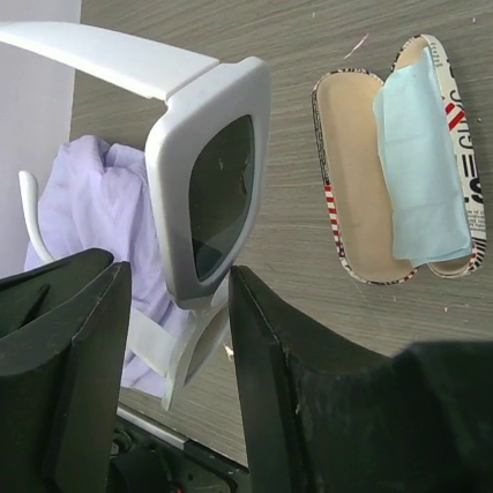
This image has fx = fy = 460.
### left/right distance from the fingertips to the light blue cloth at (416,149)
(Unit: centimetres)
right 16.2

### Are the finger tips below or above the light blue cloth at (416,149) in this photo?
below

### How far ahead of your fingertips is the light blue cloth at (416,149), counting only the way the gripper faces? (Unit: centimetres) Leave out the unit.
15.6

